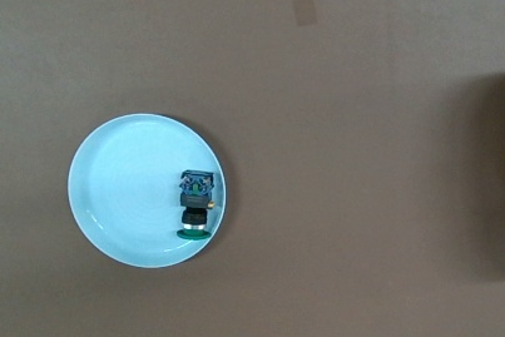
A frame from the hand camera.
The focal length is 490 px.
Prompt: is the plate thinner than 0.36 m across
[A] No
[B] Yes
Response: B

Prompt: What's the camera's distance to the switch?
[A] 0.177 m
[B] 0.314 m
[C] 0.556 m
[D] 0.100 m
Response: C

